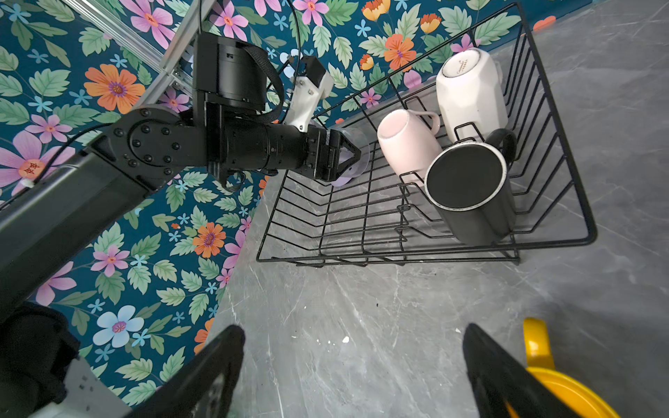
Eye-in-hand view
### If a hook dragged the yellow mug at (x=579, y=398) horizontally until it lined up with the picture's centre, would it move left or right?
a. left b. right
a

### To set a sponge in the opposite half of the image from the yellow mug at (x=579, y=398), should the robot put it in the left or right half?
a. left b. right
a

